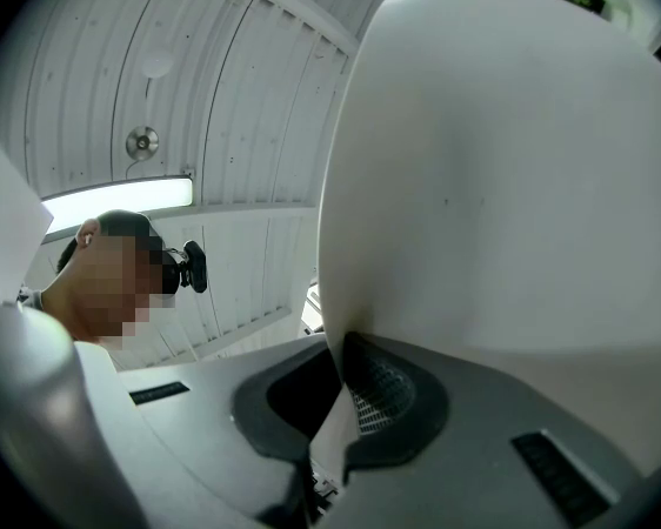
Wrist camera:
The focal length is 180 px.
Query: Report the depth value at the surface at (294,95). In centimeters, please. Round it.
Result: 125 cm
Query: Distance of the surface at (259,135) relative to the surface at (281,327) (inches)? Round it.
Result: 121 in
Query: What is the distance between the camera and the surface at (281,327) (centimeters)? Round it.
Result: 330 cm
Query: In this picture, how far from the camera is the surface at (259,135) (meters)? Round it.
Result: 1.33 m
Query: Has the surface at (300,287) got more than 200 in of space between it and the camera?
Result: No
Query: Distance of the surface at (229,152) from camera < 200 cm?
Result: Yes
